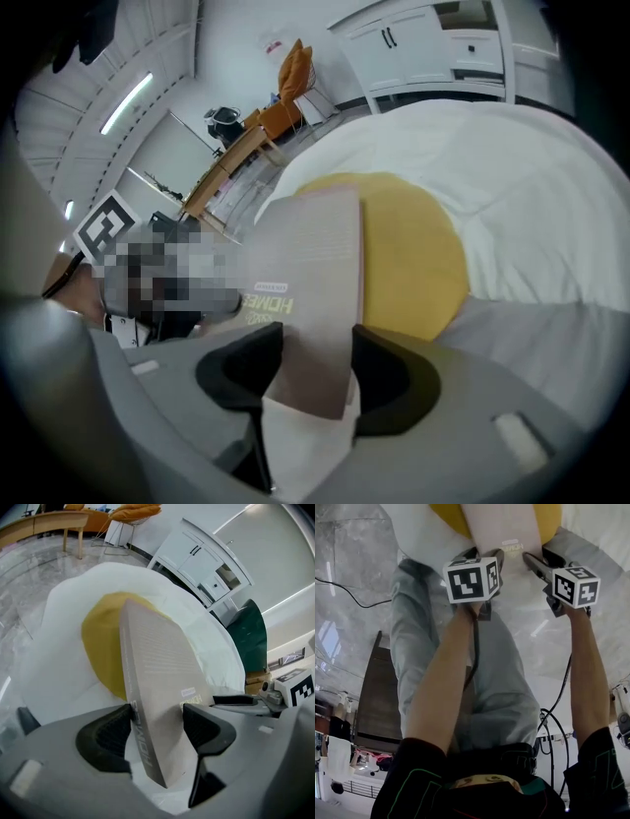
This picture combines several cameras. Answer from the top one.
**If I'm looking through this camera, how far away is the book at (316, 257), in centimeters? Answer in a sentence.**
The camera sees the book at (316, 257) at a depth of 12.8 centimeters.

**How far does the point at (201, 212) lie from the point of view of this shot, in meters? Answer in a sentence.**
The point at (201, 212) has a depth from the camera of 0.924 meters.

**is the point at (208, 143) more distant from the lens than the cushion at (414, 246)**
Yes

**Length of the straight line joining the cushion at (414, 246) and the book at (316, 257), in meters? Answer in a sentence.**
The segment joining the cushion at (414, 246) and the book at (316, 257) has a length of 0.145 meters.

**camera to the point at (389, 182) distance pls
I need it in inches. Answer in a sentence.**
The camera is separated from the point at (389, 182) by 10.2 inches.

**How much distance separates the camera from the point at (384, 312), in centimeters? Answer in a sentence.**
Seen from the camera, the point at (384, 312) lies at a depth of 16.9 centimeters.

